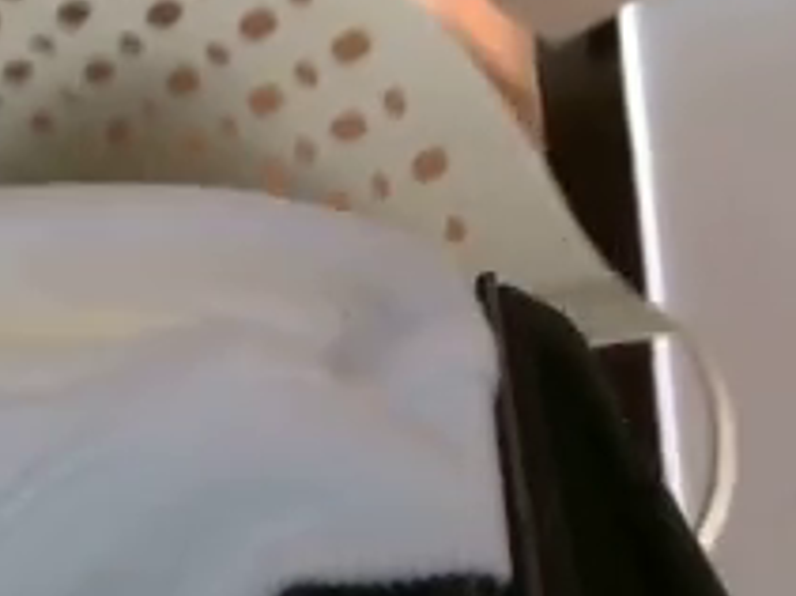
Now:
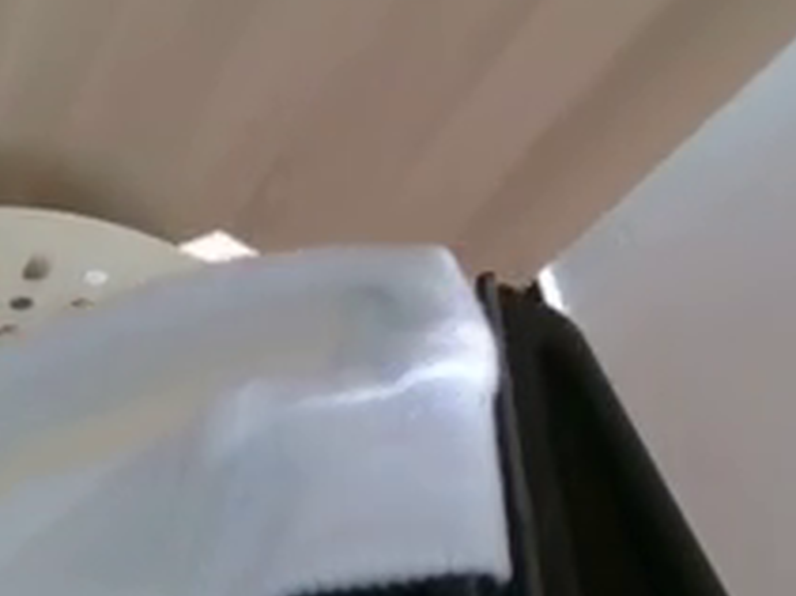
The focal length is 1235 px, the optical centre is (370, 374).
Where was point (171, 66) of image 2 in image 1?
out of view
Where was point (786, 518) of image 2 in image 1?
out of view
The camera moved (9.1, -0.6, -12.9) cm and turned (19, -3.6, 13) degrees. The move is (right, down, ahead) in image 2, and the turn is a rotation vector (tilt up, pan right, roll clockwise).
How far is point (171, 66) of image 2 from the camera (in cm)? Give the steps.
In image 1: out of view, so can't triangulate
Estimated depth ~ 90.7 cm
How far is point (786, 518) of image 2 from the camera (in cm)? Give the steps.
In image 1: out of view, so can't triangulate
Estimated depth ~ 105.2 cm
